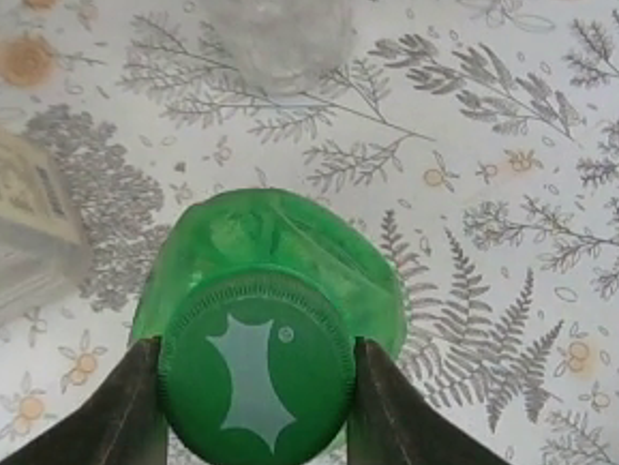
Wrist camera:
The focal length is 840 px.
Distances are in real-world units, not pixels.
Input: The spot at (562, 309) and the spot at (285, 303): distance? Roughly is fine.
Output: Estimated: 0.30 m.
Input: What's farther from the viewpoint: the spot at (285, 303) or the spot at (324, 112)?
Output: The spot at (324, 112) sits farther back.
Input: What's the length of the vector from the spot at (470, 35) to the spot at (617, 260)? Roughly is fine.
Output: 0.13 m or so.
